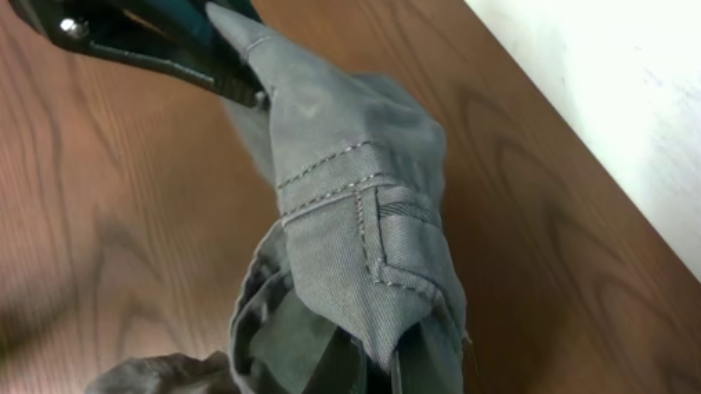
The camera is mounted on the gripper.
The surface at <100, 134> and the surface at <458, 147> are 444 millimeters apart.
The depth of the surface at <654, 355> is 469 millimeters.
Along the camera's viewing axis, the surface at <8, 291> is 489 millimeters out.
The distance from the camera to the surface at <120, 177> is 542 millimeters.
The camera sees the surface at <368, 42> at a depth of 633 millimeters.
